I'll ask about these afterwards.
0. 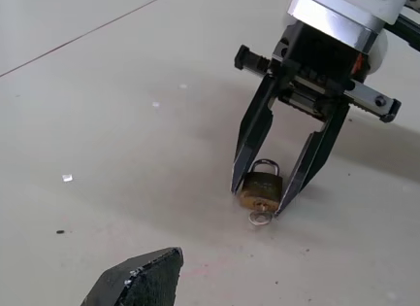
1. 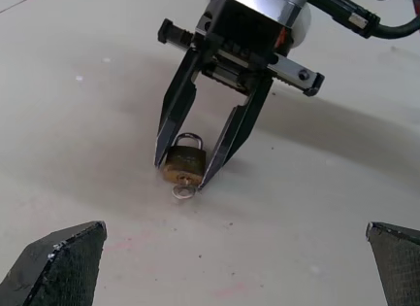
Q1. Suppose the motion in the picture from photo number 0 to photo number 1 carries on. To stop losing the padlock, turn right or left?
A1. Left

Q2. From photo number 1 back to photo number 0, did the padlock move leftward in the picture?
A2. No

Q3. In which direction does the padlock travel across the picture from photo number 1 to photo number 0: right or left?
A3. Right

